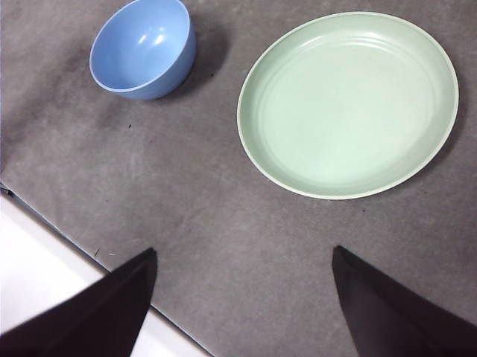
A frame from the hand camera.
Suppose the blue bowl at x=143, y=50 and a cup placed at the exact middle of the image trade positions. Which way does the cup travel, left or right?
Left.

For someone behind the camera facing the same way, is the blue bowl at x=143, y=50 on their right-hand side?
No.

